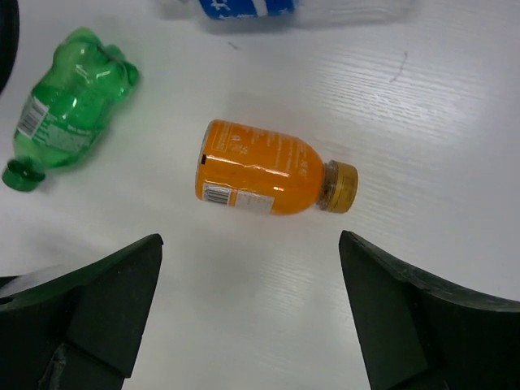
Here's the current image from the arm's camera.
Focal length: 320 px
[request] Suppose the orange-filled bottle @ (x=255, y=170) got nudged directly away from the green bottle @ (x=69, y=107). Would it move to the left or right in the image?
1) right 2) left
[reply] 1) right
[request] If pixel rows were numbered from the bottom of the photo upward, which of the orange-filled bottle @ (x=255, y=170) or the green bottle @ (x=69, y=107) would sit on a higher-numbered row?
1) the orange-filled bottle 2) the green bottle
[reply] 2) the green bottle
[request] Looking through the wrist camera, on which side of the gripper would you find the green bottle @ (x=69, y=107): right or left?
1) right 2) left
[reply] 2) left
